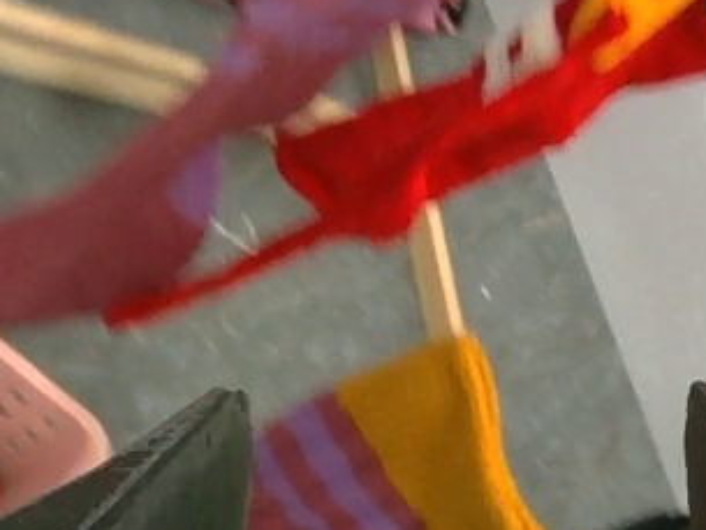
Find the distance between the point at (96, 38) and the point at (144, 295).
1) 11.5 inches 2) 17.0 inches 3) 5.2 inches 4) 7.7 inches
4

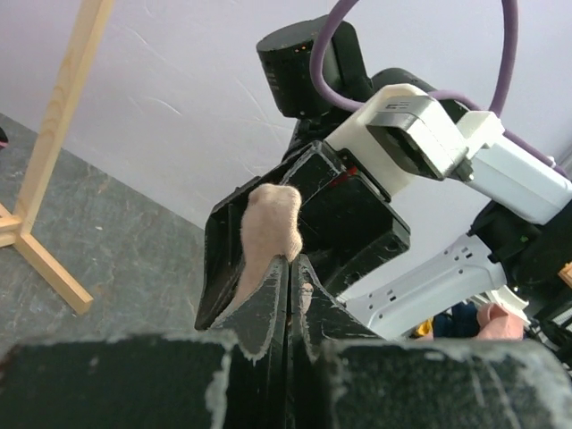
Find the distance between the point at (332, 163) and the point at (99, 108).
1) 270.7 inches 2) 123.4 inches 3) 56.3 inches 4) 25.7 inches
4

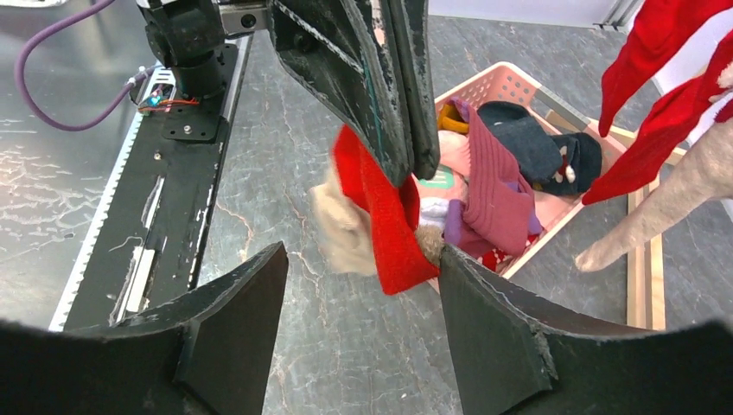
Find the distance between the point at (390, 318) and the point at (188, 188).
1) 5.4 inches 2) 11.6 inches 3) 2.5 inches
2

